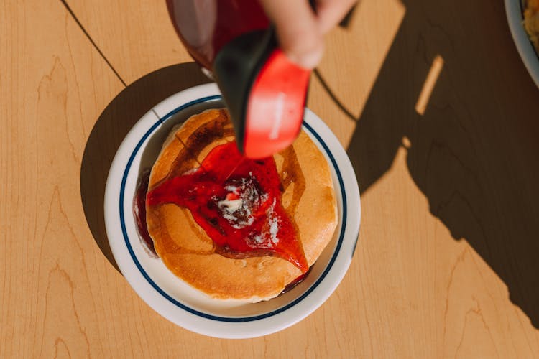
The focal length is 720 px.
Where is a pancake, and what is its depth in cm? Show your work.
Location: (200, 247)
Edge pixels: (147, 205), (335, 224)
Span in the image = √((335 − 147)² + (224 − 205)²) = 189 px
True span ≈ 13.4 cm
Depth = focal length × true span ÷ span in the image = 720 × 13.4 ÷ 189 = 51.0 cm
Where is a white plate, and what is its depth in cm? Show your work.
Location: (178, 291)
Edge pixels: (109, 174), (333, 288)
Span in the image = √((333 − 109)² + (288 − 174)²) = 251 px
True span ≈ 18.2 cm
Depth = focal length × true span ÷ span in the image = 720 × 18.2 ÷ 251 = 52.2 cm
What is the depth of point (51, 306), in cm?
52.1
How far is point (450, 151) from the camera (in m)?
0.569
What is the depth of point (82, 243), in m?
0.529
